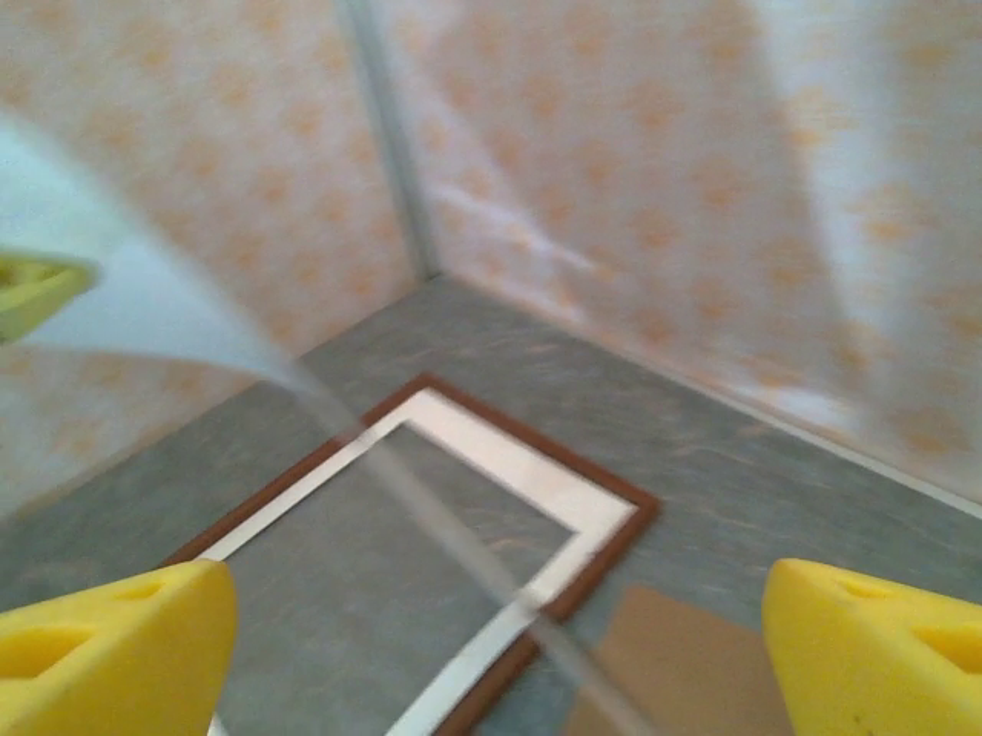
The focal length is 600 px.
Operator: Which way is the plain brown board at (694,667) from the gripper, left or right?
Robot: Right
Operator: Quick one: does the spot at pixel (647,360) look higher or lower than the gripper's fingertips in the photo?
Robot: Higher
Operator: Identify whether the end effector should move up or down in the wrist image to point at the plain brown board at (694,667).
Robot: Down
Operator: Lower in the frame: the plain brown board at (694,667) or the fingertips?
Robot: The plain brown board at (694,667)
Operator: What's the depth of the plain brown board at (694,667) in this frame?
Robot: 16.9 inches
